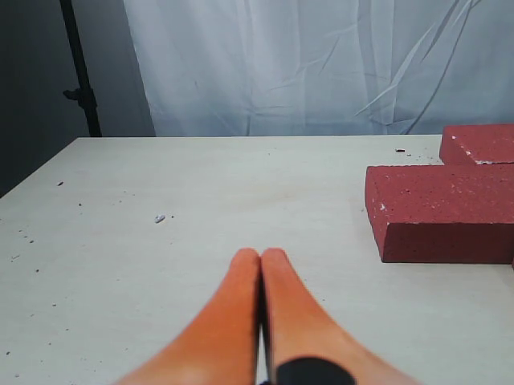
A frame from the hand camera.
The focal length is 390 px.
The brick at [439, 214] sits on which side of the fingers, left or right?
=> right
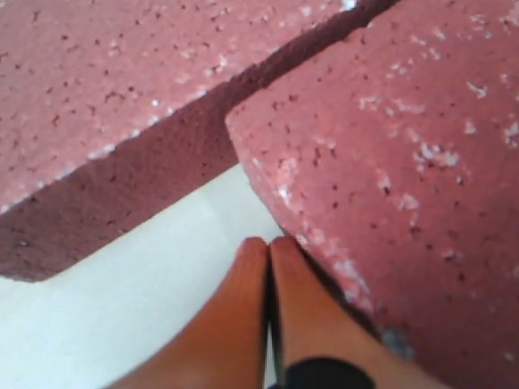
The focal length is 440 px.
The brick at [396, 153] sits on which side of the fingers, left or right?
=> right
